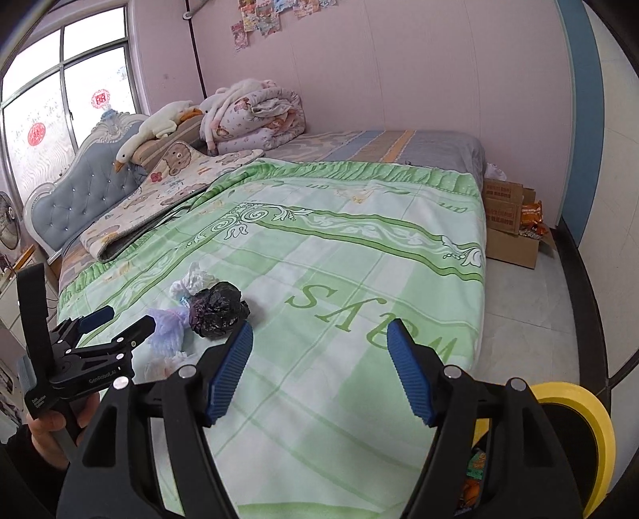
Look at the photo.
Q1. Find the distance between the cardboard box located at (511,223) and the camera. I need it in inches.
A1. Approx. 38 inches.

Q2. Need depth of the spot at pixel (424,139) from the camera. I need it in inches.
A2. Approx. 41 inches.

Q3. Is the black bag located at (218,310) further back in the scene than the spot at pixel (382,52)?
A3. No.

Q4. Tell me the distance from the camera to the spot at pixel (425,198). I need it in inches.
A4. Approx. 20 inches.

